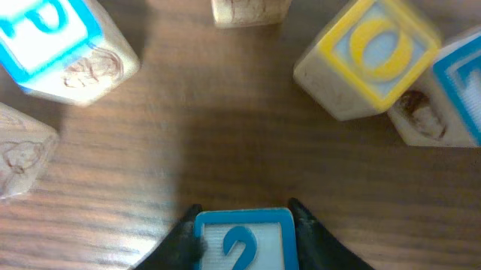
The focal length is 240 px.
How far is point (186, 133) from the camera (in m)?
0.10
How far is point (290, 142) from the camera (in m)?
0.10
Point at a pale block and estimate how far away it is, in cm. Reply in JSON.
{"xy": [237, 13], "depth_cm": 9.5}
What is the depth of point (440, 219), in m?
0.10
